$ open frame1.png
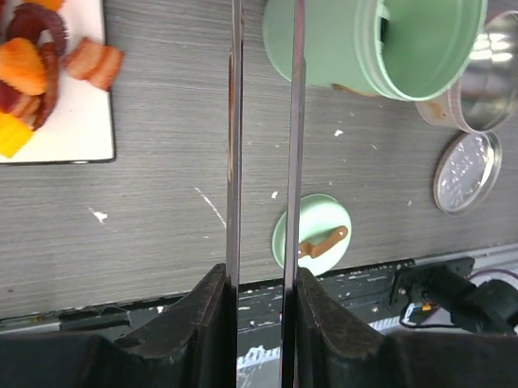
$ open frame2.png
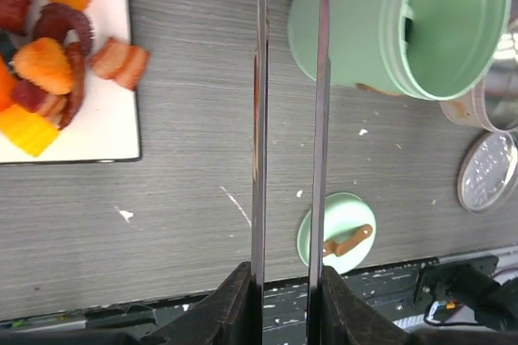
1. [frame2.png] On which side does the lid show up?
right
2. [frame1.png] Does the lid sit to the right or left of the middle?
right
